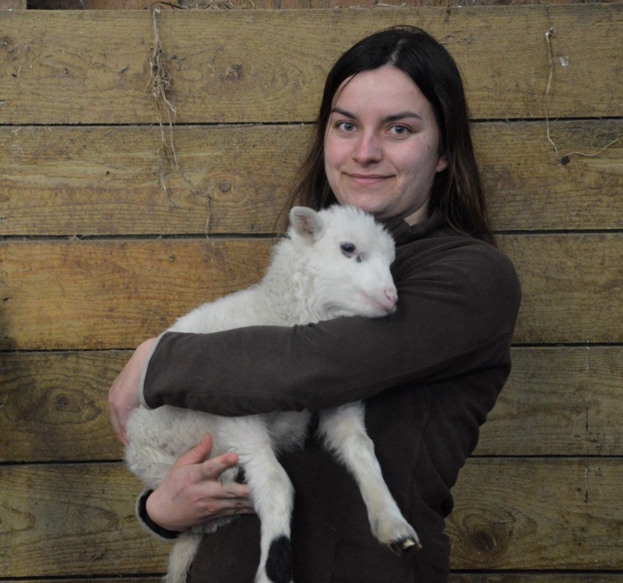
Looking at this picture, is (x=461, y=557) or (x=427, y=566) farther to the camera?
(x=461, y=557)

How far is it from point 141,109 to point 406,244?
47.1 inches

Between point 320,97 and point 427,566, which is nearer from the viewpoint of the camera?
point 427,566

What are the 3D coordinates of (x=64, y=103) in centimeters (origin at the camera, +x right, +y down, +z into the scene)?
(-84, -64, 246)

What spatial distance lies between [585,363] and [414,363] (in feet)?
4.32

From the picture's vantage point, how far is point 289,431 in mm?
1662

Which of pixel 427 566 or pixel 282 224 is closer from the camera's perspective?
pixel 427 566

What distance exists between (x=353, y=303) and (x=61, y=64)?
1.49 meters

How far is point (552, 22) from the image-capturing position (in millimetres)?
2439

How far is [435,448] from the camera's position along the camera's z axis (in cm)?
153

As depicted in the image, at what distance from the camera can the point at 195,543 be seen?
1.78m

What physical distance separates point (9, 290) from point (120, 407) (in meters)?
0.92

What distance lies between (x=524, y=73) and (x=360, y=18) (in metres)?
0.58

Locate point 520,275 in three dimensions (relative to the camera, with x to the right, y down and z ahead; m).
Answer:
(0.72, -0.05, 2.51)

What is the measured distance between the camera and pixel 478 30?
8.03ft

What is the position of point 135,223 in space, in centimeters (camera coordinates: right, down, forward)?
(-61, -23, 250)

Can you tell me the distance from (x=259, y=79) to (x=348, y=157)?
2.58 ft

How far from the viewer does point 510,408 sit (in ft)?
8.27

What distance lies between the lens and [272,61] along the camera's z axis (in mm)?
2475

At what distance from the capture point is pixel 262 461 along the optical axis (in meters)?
1.55

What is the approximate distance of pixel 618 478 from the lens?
2531 millimetres
